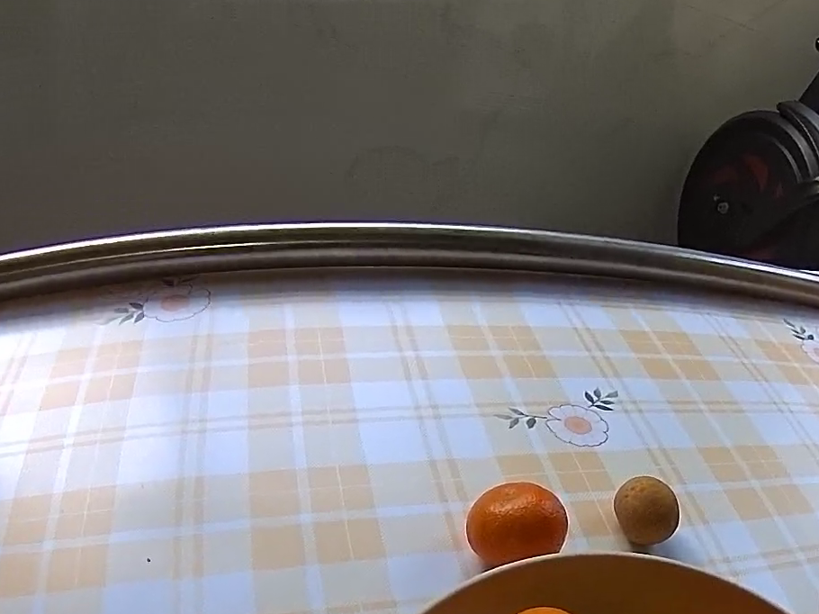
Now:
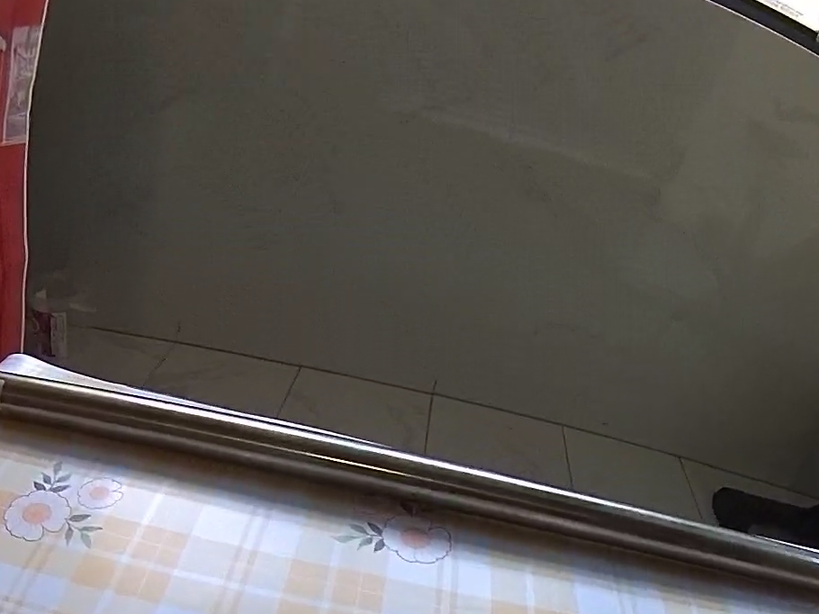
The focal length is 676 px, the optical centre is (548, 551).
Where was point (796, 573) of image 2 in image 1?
[597, 260]
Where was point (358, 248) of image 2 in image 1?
[161, 132]
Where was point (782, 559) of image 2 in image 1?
[570, 247]
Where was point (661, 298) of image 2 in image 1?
[472, 100]
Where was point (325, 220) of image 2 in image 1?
[123, 115]
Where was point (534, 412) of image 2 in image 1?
hidden
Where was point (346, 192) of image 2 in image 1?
[137, 83]
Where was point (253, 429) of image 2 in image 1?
[18, 260]
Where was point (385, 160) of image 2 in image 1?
[169, 42]
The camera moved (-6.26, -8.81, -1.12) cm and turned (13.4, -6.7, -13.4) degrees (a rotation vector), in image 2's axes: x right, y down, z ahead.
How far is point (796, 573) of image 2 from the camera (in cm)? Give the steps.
Same point in image 1: (597, 260)
Lens distortion: too large to triangulate
Depth ≈ 44.0 cm
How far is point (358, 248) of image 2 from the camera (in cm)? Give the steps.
Same point in image 1: (161, 132)
Lens distortion: too large to triangulate
Depth ≈ 118.0 cm
